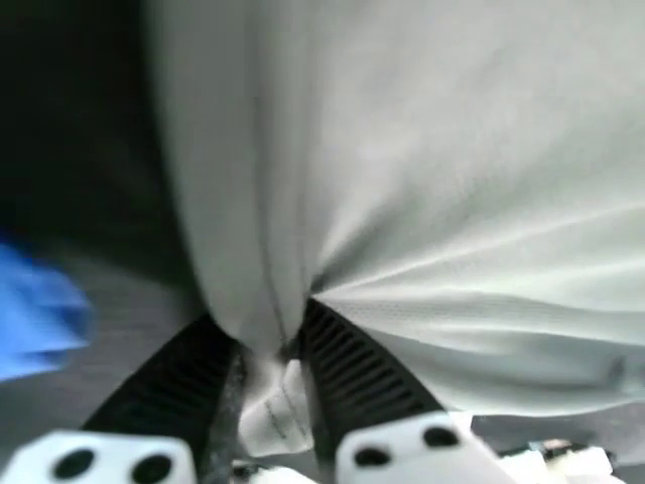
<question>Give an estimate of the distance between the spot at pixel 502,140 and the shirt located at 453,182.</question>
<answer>Approximately 1.5 centimeters</answer>
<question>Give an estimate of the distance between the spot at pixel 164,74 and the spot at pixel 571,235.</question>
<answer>Approximately 11.3 centimeters</answer>
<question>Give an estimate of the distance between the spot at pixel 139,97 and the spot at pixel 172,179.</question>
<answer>Approximately 2.0 centimeters</answer>
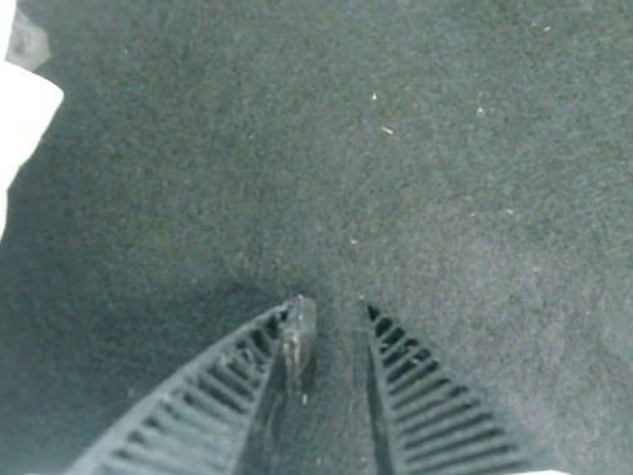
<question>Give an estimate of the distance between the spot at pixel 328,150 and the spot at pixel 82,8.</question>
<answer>Approximately 7.3 centimeters</answer>
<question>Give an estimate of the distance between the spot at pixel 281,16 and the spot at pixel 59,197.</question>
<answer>Approximately 7.1 centimeters</answer>
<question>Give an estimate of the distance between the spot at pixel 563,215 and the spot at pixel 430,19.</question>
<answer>Approximately 5.9 centimeters</answer>
